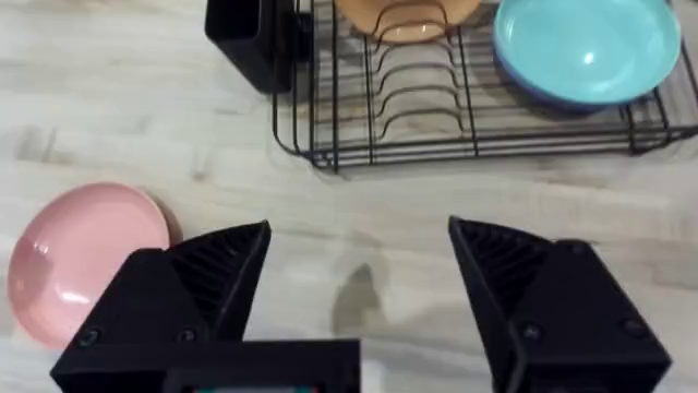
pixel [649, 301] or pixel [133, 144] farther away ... pixel [133, 144]
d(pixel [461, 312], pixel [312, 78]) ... 30.5 centimetres
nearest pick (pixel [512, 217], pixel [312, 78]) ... pixel [512, 217]
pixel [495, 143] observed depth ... 42.9 centimetres
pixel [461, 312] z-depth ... 38.5 centimetres
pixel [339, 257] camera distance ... 41.2 centimetres
